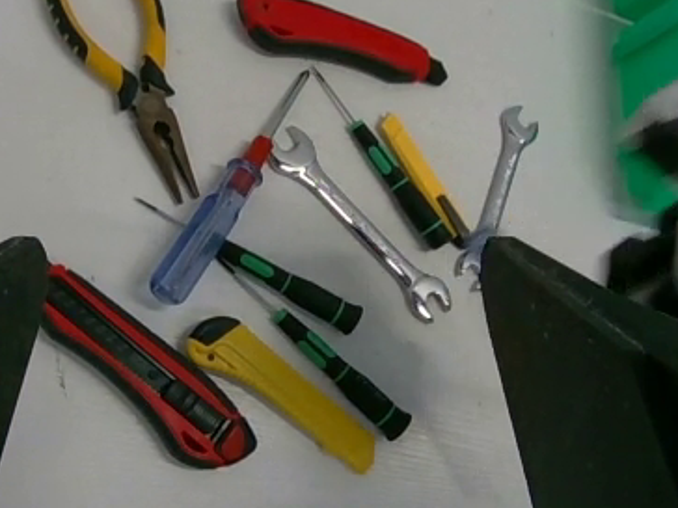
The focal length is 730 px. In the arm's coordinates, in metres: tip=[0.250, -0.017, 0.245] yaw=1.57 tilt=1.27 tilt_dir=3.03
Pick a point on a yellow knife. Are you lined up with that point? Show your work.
Yellow knife: at (282, 391)
Going straight down, the gripper lands at: (111, 366)
Gap right in the image ≈ 0.093 m
Gap up in the image ≈ -0.009 m
Image right, in the arm's axes = (cos(yaw), sin(yaw)) = (cos(1.57), sin(1.57)) = (0.001, 1.000)
Image up, in the arm's axes = (-sin(yaw), cos(yaw)) = (-1.000, 0.001)
Move = gap right · image right + gap up · image up = 0.093 · (0.001, 1.000) + (-0.009) · (-1.000, 0.001) = (0.009, 0.093) m
Goal = tip + move = (0.250, -0.017) + (0.009, 0.093) = (0.259, 0.076) m
Length of the move = √(0.009² + 0.093²) = 0.093 m
Lined up (within 0.02 m)? 0.093 ≥ 0.02, so no
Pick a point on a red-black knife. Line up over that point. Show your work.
Red-black knife: at (136, 363)
Going straight down, the gripper lands at: (111, 366)
Gap right in the image ≈ 0.012 m
Gap up in the image ≈ 0.002 m
Image right, in the arm's axes = (cos(yaw), sin(yaw)) = (cos(1.57), sin(1.57)) = (0.001, 1.000)
Image up, in the arm's axes = (-sin(yaw), cos(yaw)) = (-1.000, 0.001)
Move = gap right · image right + gap up · image up = 0.012 · (0.001, 1.000) + 0.002 · (-1.000, 0.001) = (-0.002, 0.012) m
Goal = tip + move = (0.250, -0.017) + (-0.002, 0.012) = (0.248, -0.005) m
Length of the move = √((-0.002)² + 0.012²) = 0.012 m
Lined up already (within 0.02 m)? 0.012 < 0.02, so yes
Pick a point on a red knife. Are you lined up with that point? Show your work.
Red knife: at (341, 36)
Going straight down, the gripper lands at: (111, 366)
Gap right in the image ≈ 0.130 m
Gap up in the image ≈ 0.214 m
Image right, in the arm's axes = (cos(yaw), sin(yaw)) = (cos(1.57), sin(1.57)) = (0.001, 1.000)
Image up, in the arm's axes = (-sin(yaw), cos(yaw)) = (-1.000, 0.001)
Move = gap right · image right + gap up · image up = 0.130 · (0.001, 1.000) + 0.214 · (-1.000, 0.001) = (-0.214, 0.130) m
Goal = tip + move = (0.250, -0.017) + (-0.214, 0.130) = (0.036, 0.113) m
Length of the move = √((-0.214)² + 0.130²) = 0.250 m
Lined up (within 0.02 m)? 0.250 ≥ 0.02, so no
